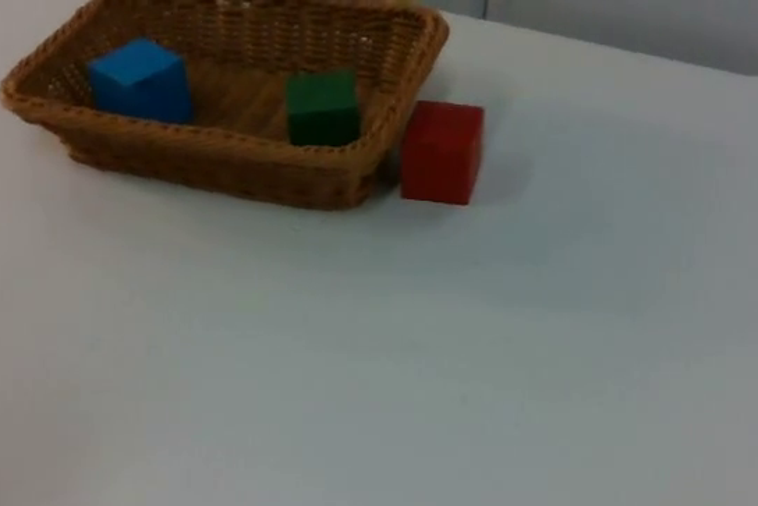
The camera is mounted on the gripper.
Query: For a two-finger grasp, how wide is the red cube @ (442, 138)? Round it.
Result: 6 cm
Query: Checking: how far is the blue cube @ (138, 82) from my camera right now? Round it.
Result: 61 cm
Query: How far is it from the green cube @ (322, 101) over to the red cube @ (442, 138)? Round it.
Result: 9 cm
